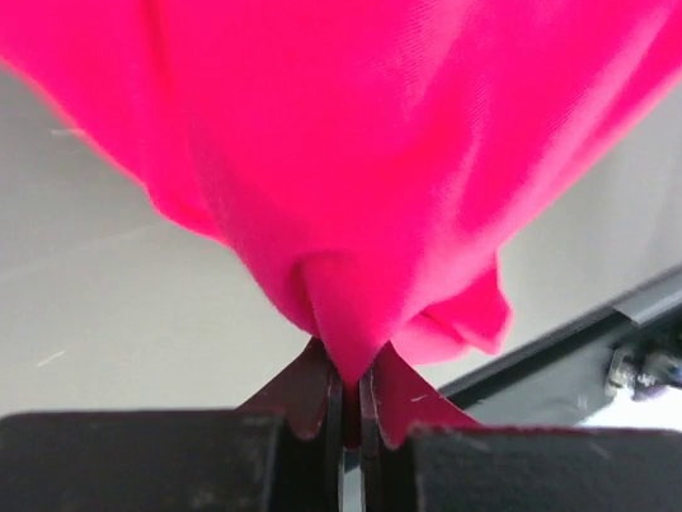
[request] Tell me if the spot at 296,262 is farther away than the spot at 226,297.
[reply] no
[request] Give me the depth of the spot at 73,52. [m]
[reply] 0.142 m
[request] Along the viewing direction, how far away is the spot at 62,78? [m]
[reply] 0.145 m
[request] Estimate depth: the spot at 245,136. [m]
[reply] 0.142 m
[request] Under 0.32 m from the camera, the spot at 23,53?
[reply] yes
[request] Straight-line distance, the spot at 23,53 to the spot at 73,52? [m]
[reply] 0.013 m
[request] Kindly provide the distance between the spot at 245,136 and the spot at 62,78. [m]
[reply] 0.057 m
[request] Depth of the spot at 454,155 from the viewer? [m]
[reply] 0.151 m
